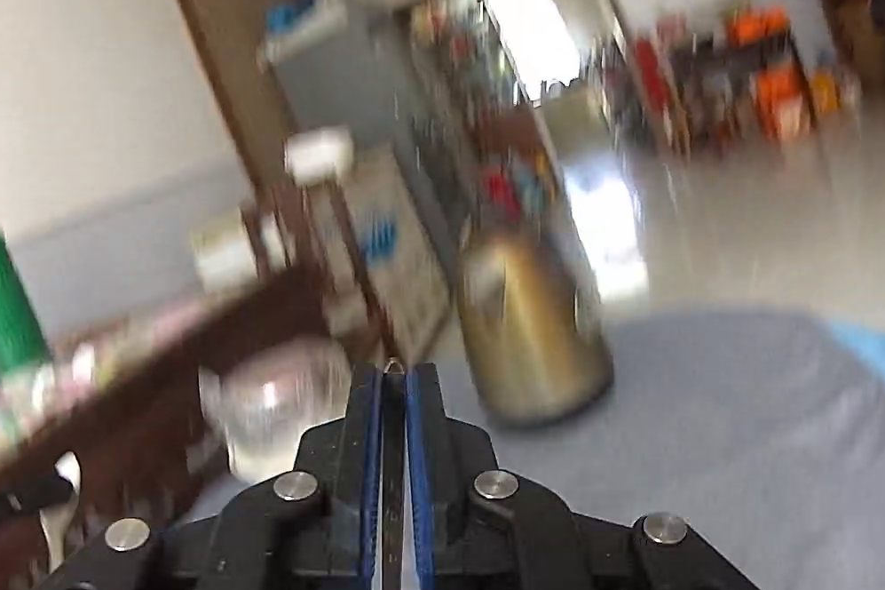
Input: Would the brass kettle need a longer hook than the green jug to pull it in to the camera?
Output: No
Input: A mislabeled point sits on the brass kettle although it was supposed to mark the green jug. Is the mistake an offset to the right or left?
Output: Right
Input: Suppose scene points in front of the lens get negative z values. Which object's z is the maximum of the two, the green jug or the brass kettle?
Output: The brass kettle
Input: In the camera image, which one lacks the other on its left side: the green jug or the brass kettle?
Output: The green jug
